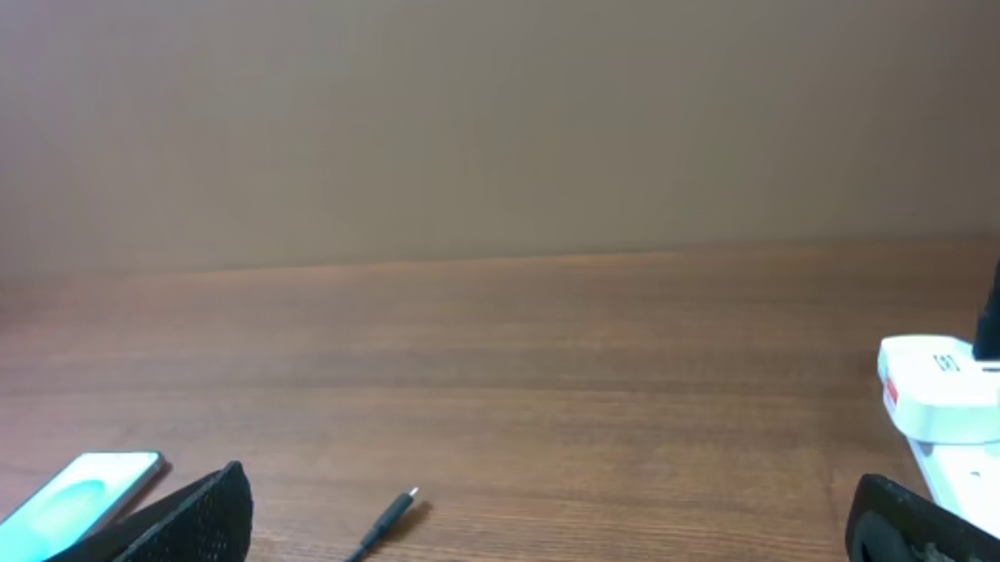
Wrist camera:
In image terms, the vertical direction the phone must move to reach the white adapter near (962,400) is up.
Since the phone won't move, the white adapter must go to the left in the image to meet it.
